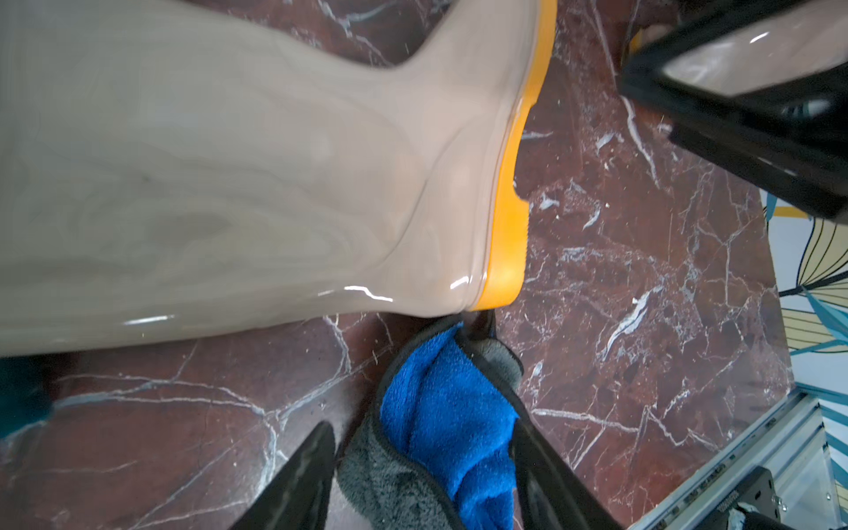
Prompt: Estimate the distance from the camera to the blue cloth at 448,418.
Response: 16.9 centimeters.

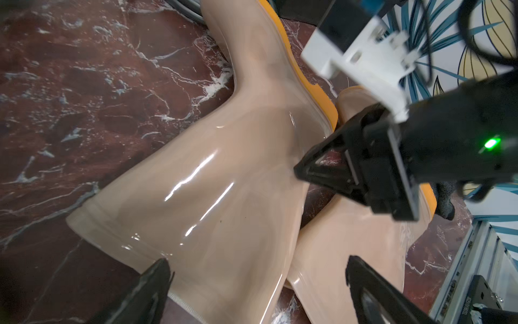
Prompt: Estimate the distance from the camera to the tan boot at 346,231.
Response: 22.0 centimeters.

